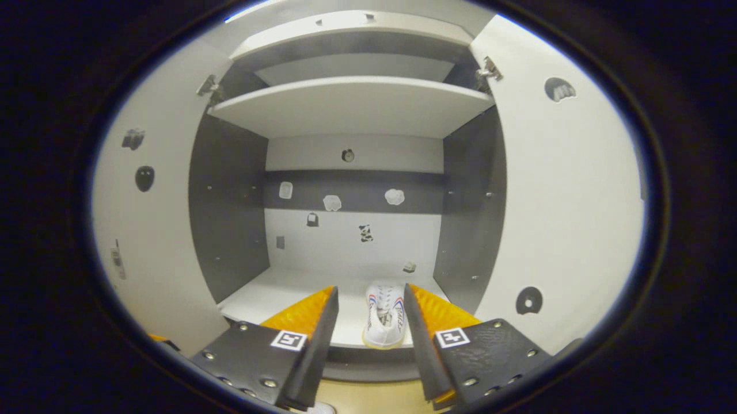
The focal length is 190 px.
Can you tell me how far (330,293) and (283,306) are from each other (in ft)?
0.907

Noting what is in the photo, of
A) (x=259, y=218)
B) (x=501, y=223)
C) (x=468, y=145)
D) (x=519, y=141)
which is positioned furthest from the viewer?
(x=259, y=218)

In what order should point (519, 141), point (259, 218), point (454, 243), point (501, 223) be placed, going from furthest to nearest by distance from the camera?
point (259, 218) > point (454, 243) > point (501, 223) > point (519, 141)

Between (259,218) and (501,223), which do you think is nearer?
(501,223)

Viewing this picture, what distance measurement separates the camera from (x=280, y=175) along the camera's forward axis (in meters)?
0.474

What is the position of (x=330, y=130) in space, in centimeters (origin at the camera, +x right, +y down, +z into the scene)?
(-10.1, -23.8, 42.6)

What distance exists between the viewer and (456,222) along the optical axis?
378 mm

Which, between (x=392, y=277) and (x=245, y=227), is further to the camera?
(x=392, y=277)

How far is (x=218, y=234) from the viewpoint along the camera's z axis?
0.936ft

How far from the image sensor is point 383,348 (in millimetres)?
208

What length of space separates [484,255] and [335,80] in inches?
15.00

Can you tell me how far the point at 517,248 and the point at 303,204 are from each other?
1.600 ft

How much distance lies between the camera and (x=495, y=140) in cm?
21.5

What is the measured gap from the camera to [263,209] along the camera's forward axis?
1.578 feet

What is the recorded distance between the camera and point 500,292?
0.183 metres

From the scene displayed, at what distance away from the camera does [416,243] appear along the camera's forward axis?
486 millimetres

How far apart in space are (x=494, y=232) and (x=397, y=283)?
301mm

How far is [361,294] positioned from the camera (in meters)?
0.403

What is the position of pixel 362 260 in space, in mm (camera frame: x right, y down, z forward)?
(-21, 153, 494)

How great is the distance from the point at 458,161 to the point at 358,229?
313mm

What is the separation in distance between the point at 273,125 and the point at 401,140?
335mm

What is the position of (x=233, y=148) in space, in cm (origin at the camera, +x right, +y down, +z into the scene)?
(-31.0, -16.4, 31.1)

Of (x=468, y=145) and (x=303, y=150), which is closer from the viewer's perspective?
(x=468, y=145)
